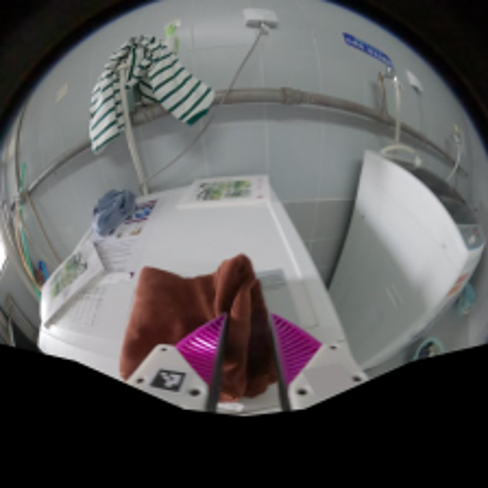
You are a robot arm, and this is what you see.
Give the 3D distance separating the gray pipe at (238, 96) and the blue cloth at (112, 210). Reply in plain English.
A straight line from the gray pipe at (238, 96) to the blue cloth at (112, 210) would be 46.8 cm long.
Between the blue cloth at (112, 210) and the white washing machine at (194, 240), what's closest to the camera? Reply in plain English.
The blue cloth at (112, 210) and the white washing machine at (194, 240) differ in depth, and the closer of them is the white washing machine.
